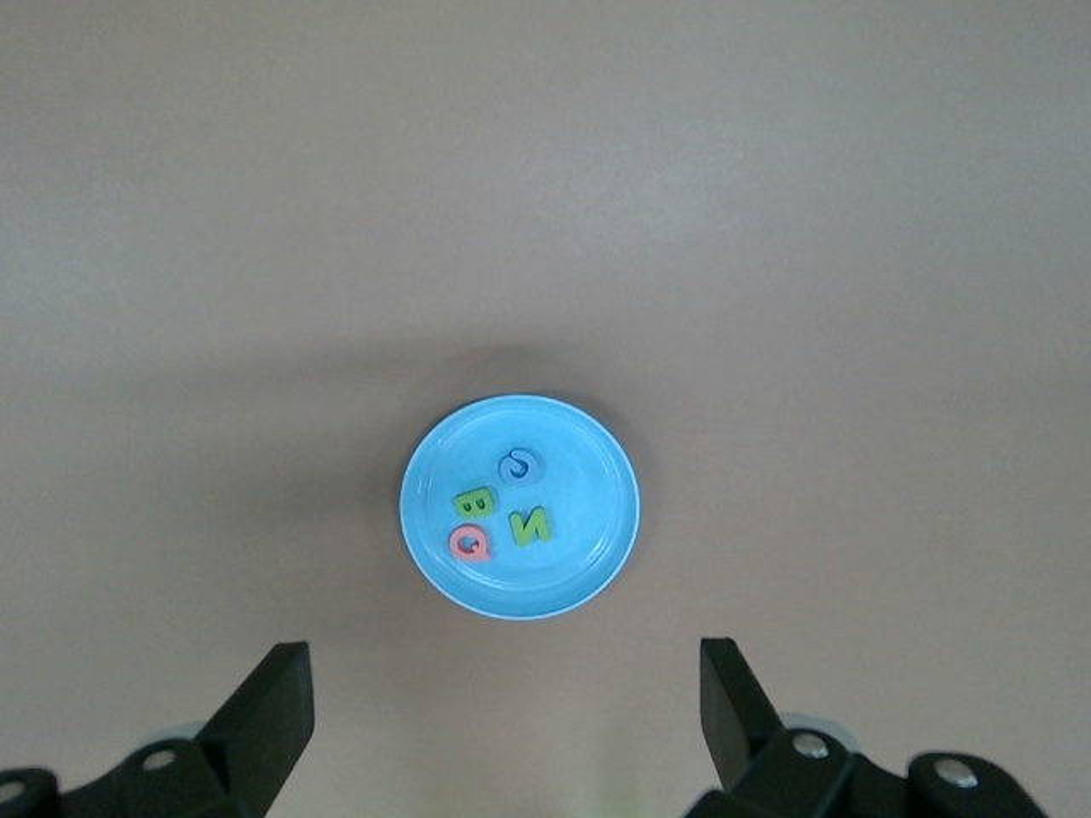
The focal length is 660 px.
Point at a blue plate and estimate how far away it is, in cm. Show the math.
Position in the image: (520, 495)
Endpoints: (401, 507), (638, 507)
Size in pixels = 638 - 401 = 237 px
True size ~ 19.6 cm
Depth = focal length * true size / size in pixels = 660 * 19.6 / 237 = 54.6 cm
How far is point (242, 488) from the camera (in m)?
0.56
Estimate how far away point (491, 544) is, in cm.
57.0
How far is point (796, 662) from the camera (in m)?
0.61
